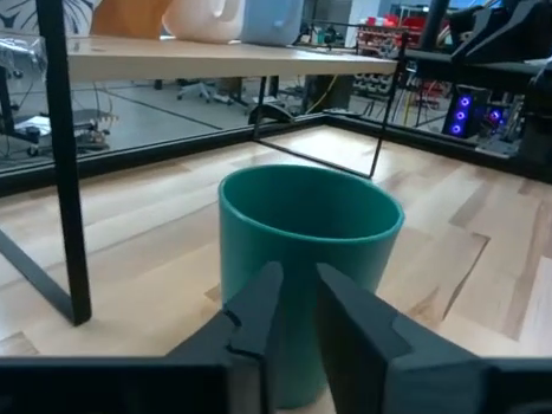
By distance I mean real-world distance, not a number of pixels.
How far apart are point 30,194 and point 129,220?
11.1cm

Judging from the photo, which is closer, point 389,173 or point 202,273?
point 202,273

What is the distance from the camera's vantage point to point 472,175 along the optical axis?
0.57 meters

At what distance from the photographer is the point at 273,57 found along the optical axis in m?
0.28

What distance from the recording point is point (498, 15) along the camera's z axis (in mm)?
417

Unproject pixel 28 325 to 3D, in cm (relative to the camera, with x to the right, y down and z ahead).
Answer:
(-13.9, 6.7, 20.8)

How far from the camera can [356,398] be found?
72mm

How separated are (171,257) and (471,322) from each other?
0.21 m

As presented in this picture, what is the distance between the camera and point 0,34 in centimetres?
20.8

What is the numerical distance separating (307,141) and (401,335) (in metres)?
0.59

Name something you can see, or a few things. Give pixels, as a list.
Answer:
- green cup [310, 267]

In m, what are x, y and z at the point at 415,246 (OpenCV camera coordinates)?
(0.124, 0.035, 0.345)

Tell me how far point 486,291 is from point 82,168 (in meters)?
0.40

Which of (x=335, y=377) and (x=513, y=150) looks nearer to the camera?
(x=335, y=377)

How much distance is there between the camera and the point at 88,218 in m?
0.33

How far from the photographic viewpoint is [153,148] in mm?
469

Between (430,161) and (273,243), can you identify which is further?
(430,161)

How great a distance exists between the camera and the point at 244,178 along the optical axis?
17.8 cm
